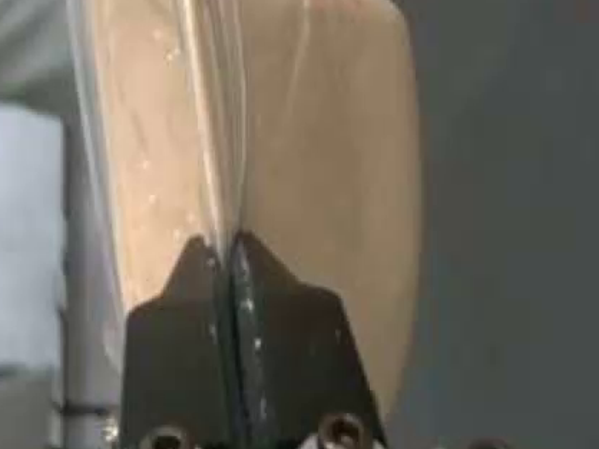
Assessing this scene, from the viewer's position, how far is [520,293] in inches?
16.50

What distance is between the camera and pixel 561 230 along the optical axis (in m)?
0.399

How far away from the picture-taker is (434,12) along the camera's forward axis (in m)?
0.521

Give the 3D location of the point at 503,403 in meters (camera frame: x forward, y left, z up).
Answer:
(0.422, -0.112, -0.076)

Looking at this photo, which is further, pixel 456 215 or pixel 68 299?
pixel 68 299

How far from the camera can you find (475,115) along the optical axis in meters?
0.472

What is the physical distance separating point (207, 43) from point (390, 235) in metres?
0.069

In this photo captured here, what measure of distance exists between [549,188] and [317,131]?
27.2 centimetres

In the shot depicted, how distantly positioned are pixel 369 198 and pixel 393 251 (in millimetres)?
14

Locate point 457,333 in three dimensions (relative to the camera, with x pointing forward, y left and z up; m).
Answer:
(0.466, -0.097, -0.052)

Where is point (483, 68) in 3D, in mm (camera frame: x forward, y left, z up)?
(468, -113, 74)

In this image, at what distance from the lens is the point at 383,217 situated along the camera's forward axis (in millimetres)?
186

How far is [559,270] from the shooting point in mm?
395

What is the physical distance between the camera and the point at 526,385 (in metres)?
0.408

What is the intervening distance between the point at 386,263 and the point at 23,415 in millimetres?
1809

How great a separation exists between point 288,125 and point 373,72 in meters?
0.029

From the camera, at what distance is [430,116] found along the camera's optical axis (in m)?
0.515

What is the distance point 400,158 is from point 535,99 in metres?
0.260

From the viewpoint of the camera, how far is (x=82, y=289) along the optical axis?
2950mm

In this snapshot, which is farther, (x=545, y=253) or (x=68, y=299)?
(x=68, y=299)
